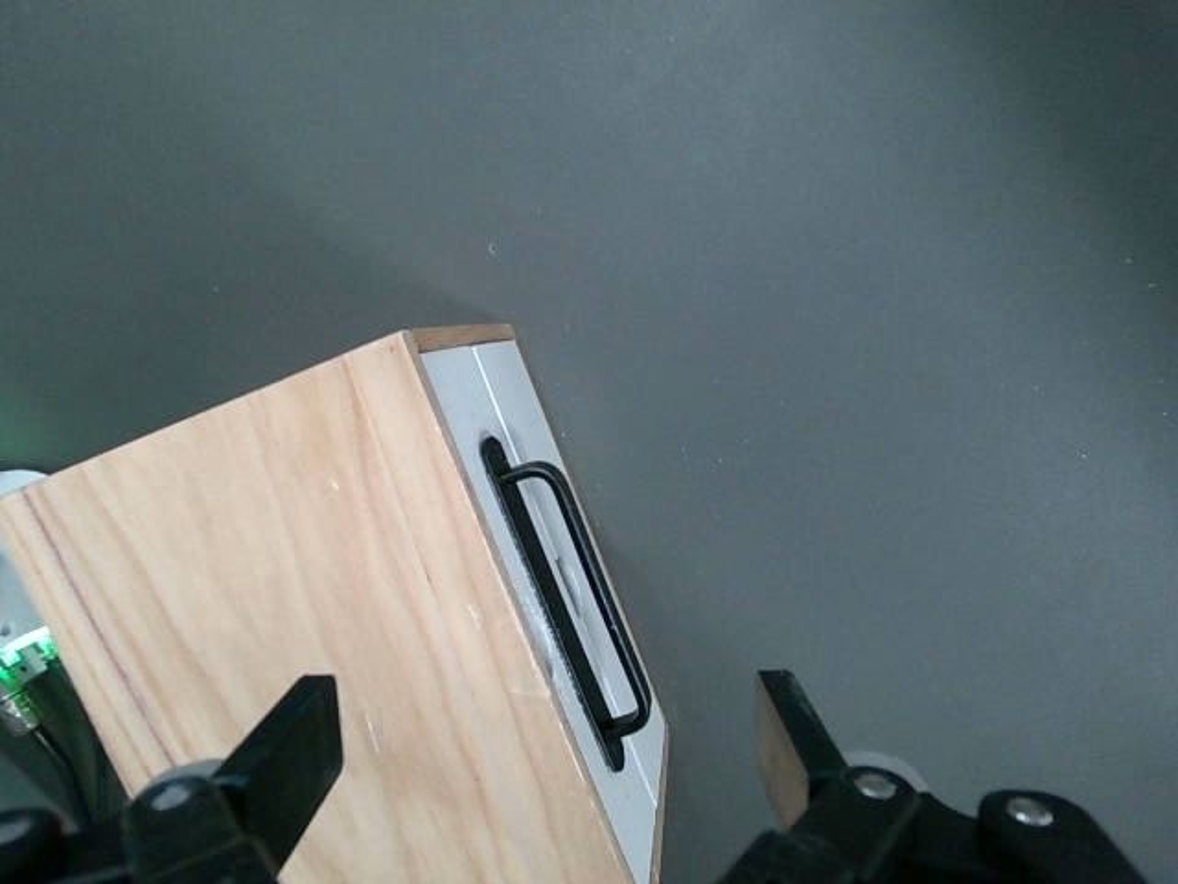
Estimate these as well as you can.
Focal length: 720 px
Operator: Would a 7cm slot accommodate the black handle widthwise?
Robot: yes
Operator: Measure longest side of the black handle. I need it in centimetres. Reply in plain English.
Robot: Around 16.7cm long.
